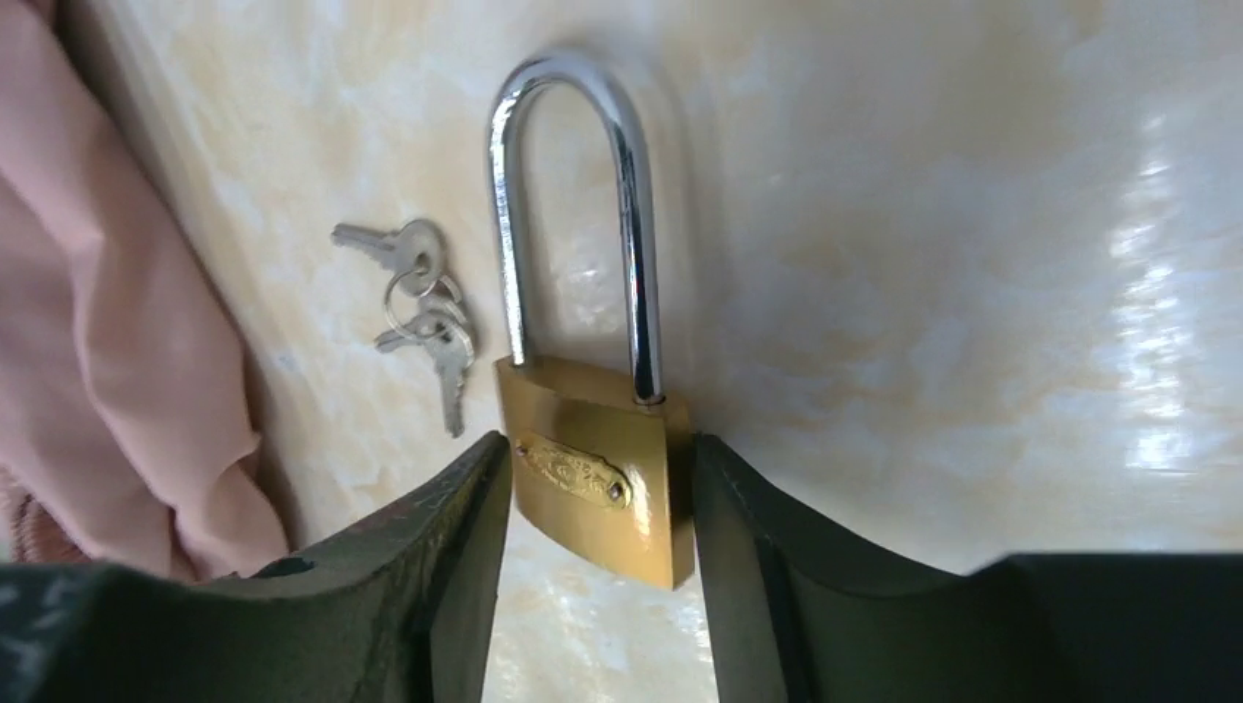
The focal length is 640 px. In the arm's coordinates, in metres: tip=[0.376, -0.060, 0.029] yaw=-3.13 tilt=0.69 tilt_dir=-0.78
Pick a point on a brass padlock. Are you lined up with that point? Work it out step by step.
Brass padlock: at (594, 441)
Where the gripper would land if lowered vertically: (605, 443)
Gap right in the picture ≈ -0.001 m
Gap up in the picture ≈ 0.003 m
Picture right, in the arm's axes = (cos(yaw), sin(yaw)) = (cos(-3.13), sin(-3.13)) = (-1.000, -0.012)
Picture up, in the arm's axes = (-sin(yaw), cos(yaw)) = (0.012, -1.000)
Move = gap right × picture right + gap up × picture up = -0.001 × (-1.000, -0.012) + 0.003 × (0.012, -1.000) = (0.001, -0.003) m
Target = tip + move = (0.376, -0.060) + (0.001, -0.003) = (0.377, -0.063) m
Distance to move = √(0.001² + (-0.003)²) = 0.003 m
Lined up (within 0.02 m)? 0.003 < 0.02, so yes
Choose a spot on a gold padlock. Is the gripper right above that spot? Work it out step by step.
Gold padlock: at (598, 491)
Where the gripper would land if lowered vertically: (605, 443)
Gap right in the picture ≈ 0.001 m
Gap up in the picture ≈ -0.010 m
Picture right, in the arm's axes = (cos(yaw), sin(yaw)) = (cos(-3.13), sin(-3.13)) = (-1.000, -0.012)
Picture up, in the arm's axes = (-sin(yaw), cos(yaw)) = (0.012, -1.000)
Move = gap right × picture right + gap up × picture up = 0.001 × (-1.000, -0.012) + (-0.010) × (0.012, -1.000) = (-0.001, 0.010) m
Target = tip + move = (0.376, -0.060) + (-0.001, 0.010) = (0.375, -0.050) m
Distance to move = √((-0.001)² + 0.010²) = 0.010 m
Lined up (within 0.02 m)? 0.010 < 0.02, so yes
